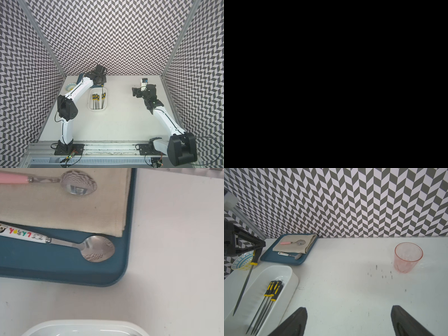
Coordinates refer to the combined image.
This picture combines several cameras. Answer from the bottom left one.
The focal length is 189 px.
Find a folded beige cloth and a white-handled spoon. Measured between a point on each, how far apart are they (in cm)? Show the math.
Folded beige cloth: pixel (38, 204), depth: about 29.4 cm
White-handled spoon: pixel (18, 233), depth: about 27.8 cm
Offset in the image plane: about 4.9 cm
Depth offset = 29.4 - 27.8 = 1.6 cm
Total distance = sqrt(offset in the image plane^2 + depth offset^2) = sqrt(4.9^2 + 1.6^2) = 5.2 cm
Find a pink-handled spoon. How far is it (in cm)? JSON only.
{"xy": [0, 177], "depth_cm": 29.2}
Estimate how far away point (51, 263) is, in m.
0.287
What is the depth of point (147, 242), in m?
0.314
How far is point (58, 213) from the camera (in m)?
0.291
